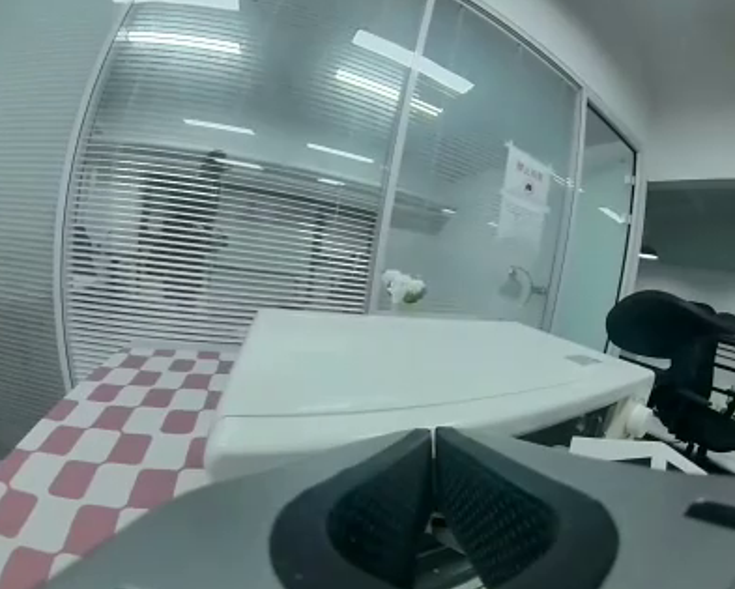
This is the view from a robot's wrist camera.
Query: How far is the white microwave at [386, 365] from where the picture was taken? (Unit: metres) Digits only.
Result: 0.220
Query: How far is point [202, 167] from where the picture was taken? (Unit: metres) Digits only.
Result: 0.775
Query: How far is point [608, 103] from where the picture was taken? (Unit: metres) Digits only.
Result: 1.187
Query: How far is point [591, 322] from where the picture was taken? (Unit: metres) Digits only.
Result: 1.542
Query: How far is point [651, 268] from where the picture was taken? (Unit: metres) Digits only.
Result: 3.643
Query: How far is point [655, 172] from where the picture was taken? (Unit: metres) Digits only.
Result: 1.366
